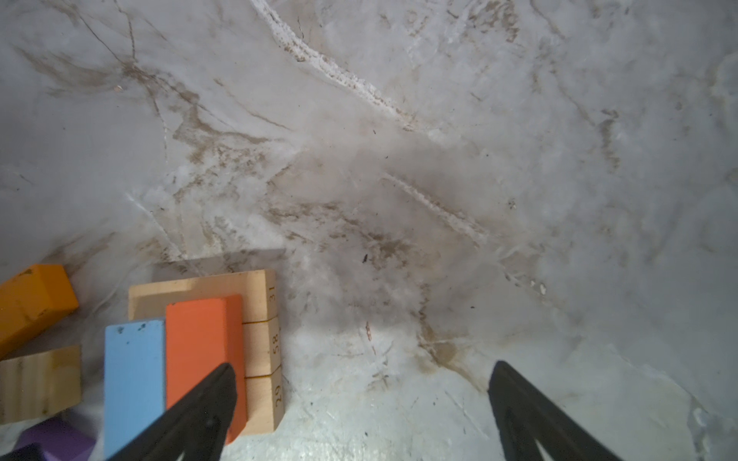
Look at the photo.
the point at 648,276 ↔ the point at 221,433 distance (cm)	21.5
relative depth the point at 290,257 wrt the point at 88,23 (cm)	-2.5
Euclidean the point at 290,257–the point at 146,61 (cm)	15.8
